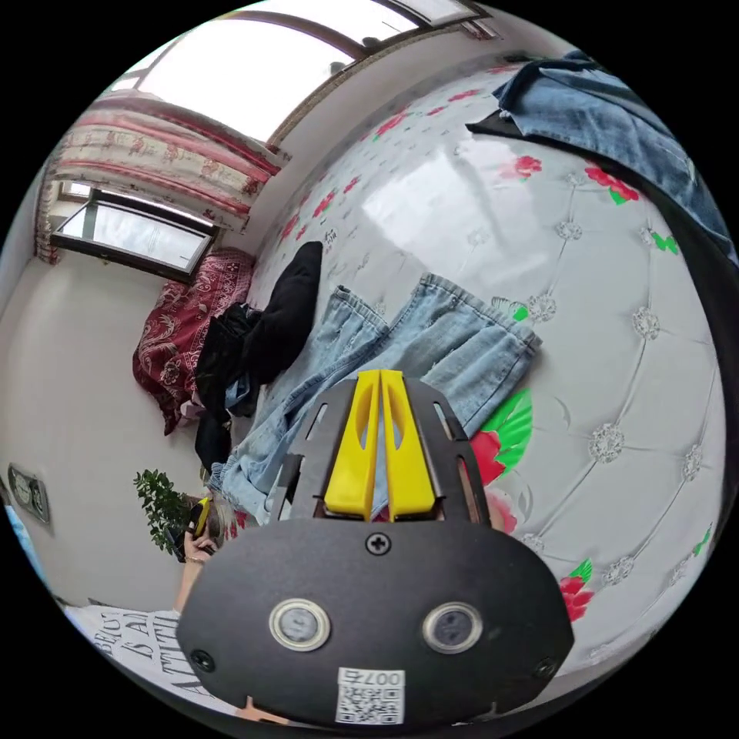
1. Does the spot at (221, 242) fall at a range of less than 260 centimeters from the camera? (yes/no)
yes
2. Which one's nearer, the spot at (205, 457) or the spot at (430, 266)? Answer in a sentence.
In the depth comparison of the spot at (205, 457) and the spot at (430, 266), the closer one is the spot at (430, 266).
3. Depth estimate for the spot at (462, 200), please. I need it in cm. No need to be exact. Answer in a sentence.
The photo places the spot at (462, 200) at a depth of 32 centimeters.
